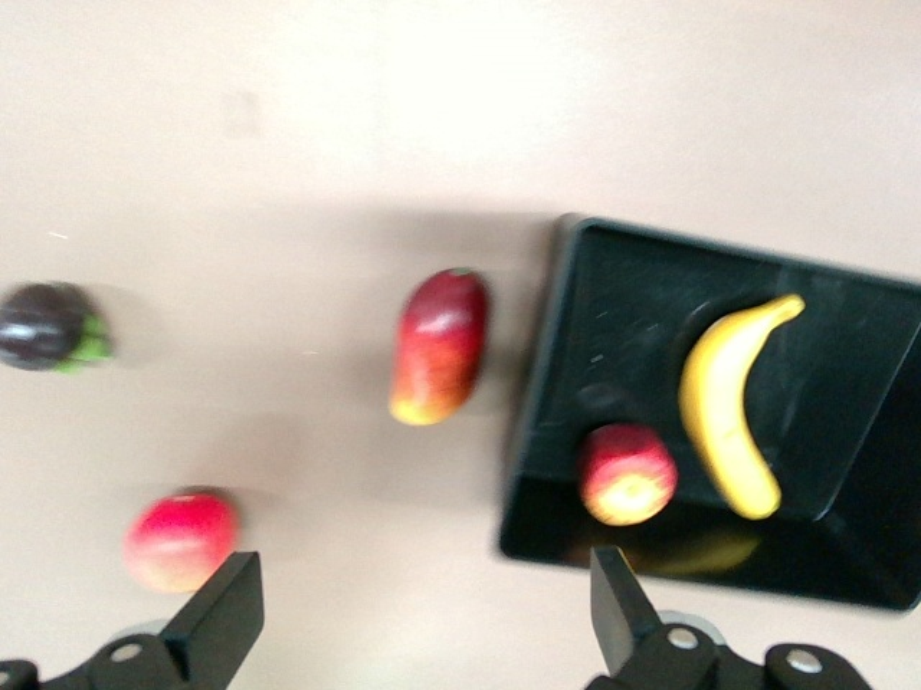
The dark purple fruit located at [43, 315] - up or down from the gripper axis in the wrist image?
Answer: up
How far sideways must you move the gripper to be aligned with the dark purple fruit located at [43, 315]? Use centimeters. Roughly is fine.
Answer: left: 28
In the wrist cam view, is the banana located at [711, 391] up or down from where the gripper points, and by how much? Use centimeters. Roughly is fine.
Answer: up: 1
